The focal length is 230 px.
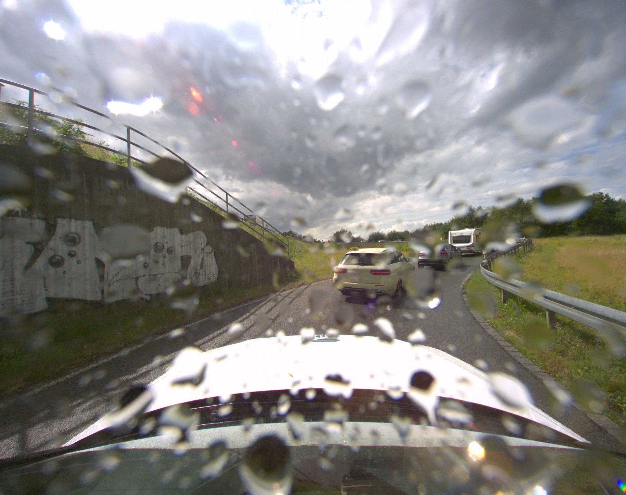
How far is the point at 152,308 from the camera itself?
6259 mm

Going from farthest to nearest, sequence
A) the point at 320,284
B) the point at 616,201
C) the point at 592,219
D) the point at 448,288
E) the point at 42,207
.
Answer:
the point at 616,201, the point at 592,219, the point at 320,284, the point at 448,288, the point at 42,207

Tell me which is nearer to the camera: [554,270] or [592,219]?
[554,270]

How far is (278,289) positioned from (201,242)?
3173mm

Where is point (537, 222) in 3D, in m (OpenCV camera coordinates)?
(53.46, -5.54, 56.92)

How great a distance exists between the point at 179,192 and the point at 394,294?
7.20m

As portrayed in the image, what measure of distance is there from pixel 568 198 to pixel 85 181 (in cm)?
8407

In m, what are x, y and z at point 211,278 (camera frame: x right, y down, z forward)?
(-3.78, 1.14, 8.35)

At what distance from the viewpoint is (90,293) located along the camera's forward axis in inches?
204

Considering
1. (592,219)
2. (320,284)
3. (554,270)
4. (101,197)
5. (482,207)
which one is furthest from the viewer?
(482,207)

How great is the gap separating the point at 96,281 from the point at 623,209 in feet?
317

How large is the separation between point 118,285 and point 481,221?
8480 centimetres

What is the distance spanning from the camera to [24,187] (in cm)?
434

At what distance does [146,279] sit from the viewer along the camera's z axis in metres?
6.43

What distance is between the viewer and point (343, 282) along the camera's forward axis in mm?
6562

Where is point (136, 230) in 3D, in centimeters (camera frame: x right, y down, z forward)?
(-479, -40, 621)

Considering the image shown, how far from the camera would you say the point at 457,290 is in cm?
768

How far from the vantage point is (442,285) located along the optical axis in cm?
884

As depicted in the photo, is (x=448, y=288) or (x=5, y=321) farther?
(x=448, y=288)

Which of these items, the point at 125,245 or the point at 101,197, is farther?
the point at 125,245

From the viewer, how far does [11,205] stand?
418 centimetres

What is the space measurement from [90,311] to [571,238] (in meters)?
66.2

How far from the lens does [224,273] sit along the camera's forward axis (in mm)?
8996
